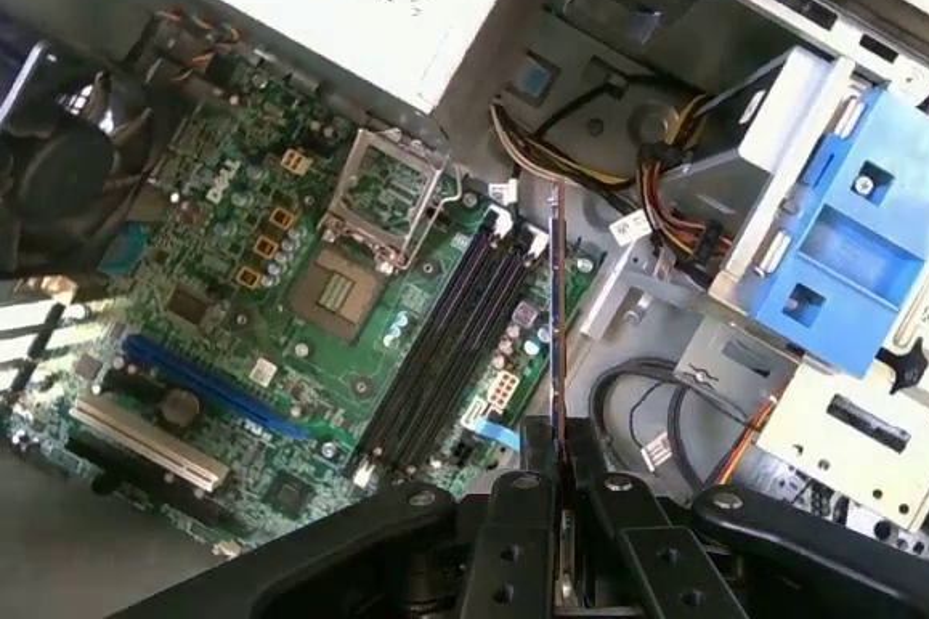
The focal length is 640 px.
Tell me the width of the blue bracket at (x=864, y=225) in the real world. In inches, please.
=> roughly 1.8 in
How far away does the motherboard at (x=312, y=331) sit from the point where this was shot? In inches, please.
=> roughly 13.7 in
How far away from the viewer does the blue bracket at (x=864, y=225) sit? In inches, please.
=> roughly 7.7 in
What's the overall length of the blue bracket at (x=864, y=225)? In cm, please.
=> roughly 8.2 cm
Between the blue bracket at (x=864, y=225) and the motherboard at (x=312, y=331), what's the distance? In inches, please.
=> roughly 10.7 in
